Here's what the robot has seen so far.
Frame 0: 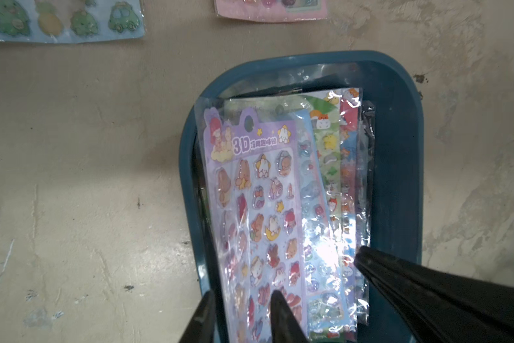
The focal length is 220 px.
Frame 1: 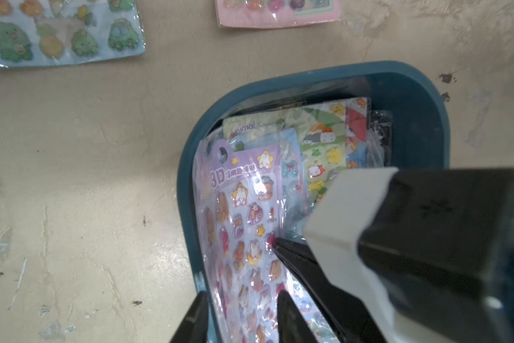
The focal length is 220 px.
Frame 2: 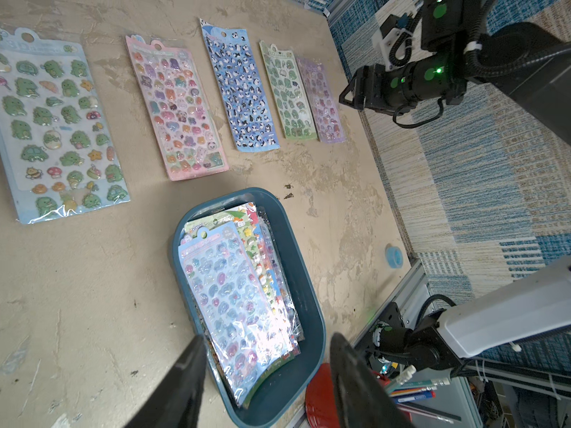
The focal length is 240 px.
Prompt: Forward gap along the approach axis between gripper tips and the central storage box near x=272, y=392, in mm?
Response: roughly 105 mm

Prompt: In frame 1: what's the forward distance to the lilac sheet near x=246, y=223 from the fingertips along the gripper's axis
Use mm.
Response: roughly 62 mm

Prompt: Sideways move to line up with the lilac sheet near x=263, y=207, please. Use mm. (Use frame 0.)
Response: right: 14 mm

